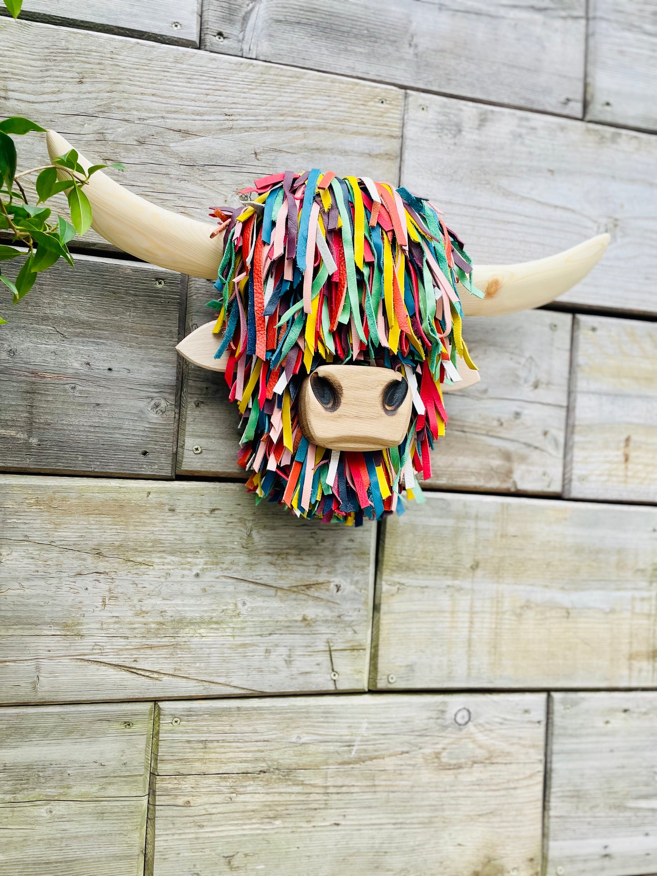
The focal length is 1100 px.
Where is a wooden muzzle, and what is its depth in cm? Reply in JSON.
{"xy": [355, 407], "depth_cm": 104.1}
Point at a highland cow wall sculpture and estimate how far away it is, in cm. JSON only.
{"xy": [332, 324], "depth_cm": 103.4}
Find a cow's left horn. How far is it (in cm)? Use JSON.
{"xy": [146, 223], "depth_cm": 104.1}
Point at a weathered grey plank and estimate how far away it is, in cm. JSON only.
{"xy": [477, 422], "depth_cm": 123.2}
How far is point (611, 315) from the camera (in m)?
1.297
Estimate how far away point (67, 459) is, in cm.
110.8
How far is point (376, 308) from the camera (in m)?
1.040
